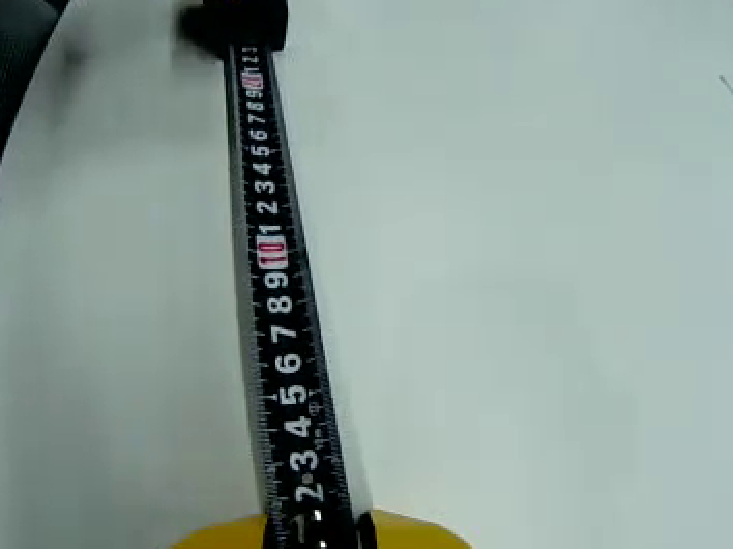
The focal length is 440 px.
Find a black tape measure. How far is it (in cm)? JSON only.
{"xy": [295, 423], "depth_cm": 12.0}
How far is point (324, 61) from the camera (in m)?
0.207
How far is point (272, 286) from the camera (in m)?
0.137
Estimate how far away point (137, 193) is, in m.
0.176
